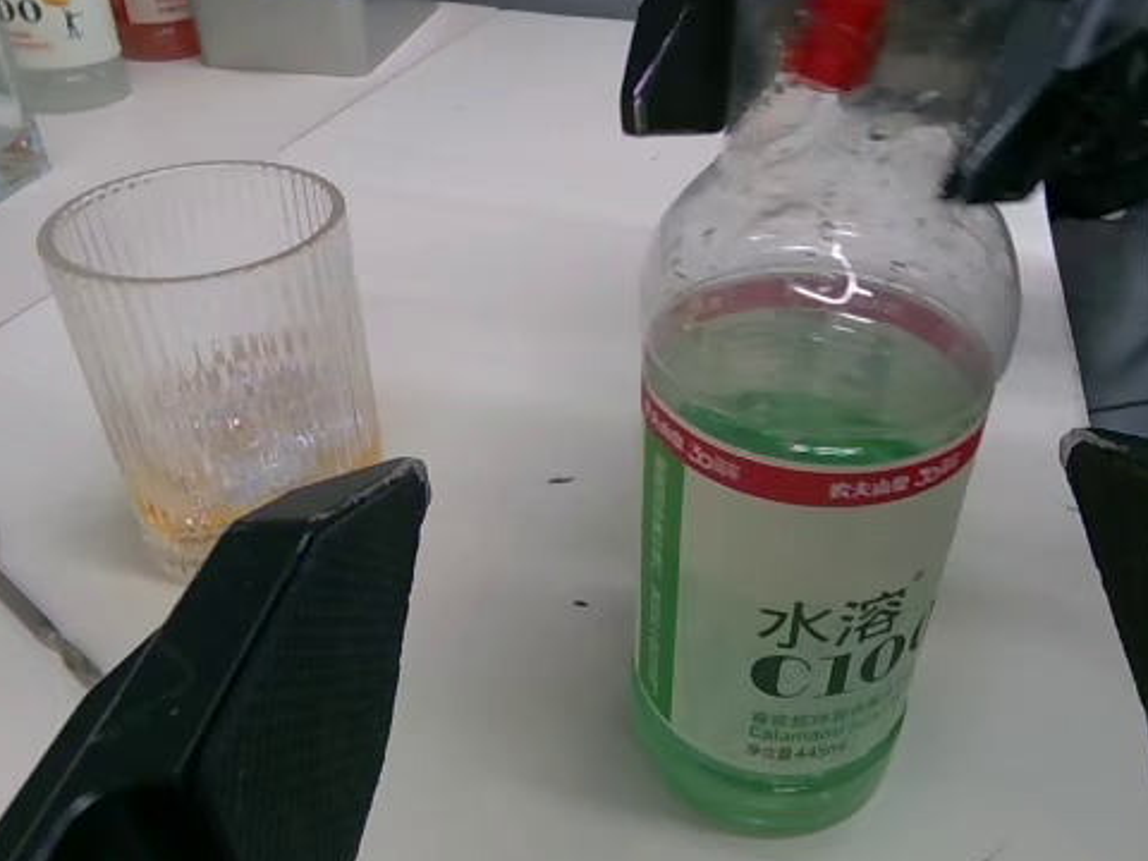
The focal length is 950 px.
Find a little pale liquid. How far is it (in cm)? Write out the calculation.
Location: (218, 484)
Endpoints: (136, 505), (336, 381)
Size in the image = √((336 − 136)² + (505 − 381)²) = 235 px
Actual size ≈ 5.9 cm
Distance from the camera = focal length × actual size / size in the image = 950 × 5.9 / 235 = 23.9 cm
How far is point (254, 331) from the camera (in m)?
0.211
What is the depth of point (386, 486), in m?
0.089
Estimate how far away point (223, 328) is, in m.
0.207
